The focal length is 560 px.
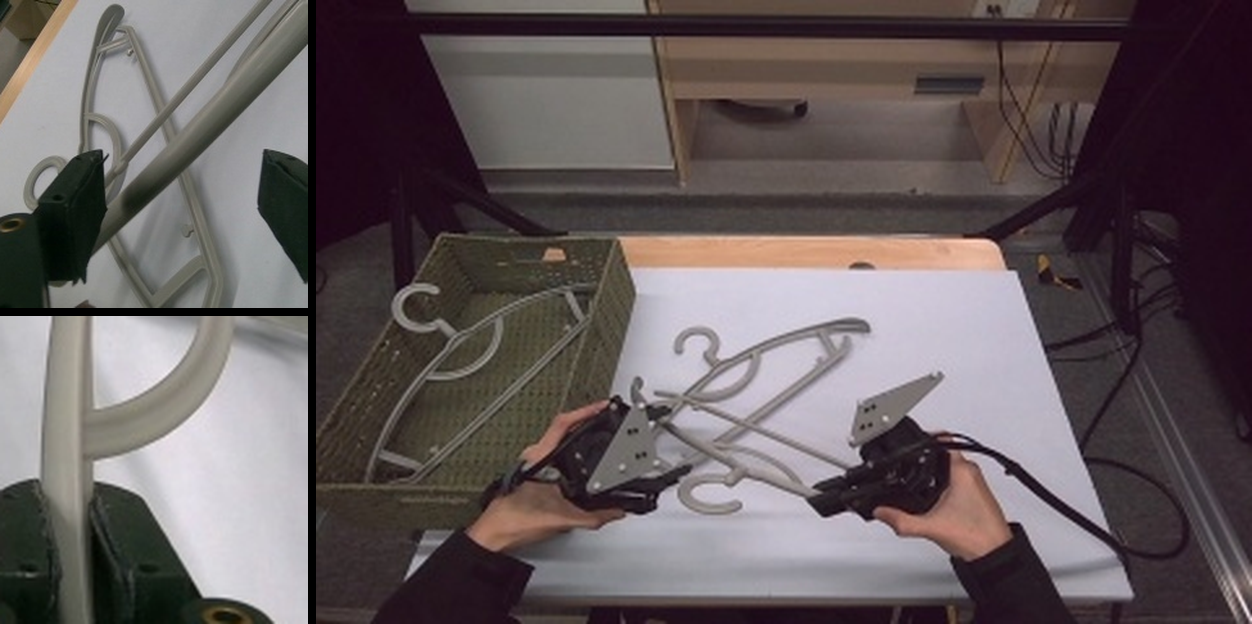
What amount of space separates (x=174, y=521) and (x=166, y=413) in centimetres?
11.7

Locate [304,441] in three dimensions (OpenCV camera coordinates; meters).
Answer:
(0.061, -0.012, 0.262)

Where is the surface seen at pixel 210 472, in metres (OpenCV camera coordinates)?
(0.023, 0.001, 0.258)

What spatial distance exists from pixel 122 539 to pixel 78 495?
18 millimetres

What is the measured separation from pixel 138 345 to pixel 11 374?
0.067m

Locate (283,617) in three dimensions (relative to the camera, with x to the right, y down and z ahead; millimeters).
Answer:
(47, 56, 227)

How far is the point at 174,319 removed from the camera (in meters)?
0.299

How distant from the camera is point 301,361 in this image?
282 millimetres

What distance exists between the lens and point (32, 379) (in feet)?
0.948

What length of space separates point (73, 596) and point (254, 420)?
0.623 feet

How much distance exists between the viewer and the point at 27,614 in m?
0.077

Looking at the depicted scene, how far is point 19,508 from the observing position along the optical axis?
0.322ft

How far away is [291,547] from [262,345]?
10.1cm

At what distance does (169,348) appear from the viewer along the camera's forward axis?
29.2cm

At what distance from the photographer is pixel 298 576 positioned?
234 mm

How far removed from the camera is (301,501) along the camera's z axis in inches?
9.81

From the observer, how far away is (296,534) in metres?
0.243
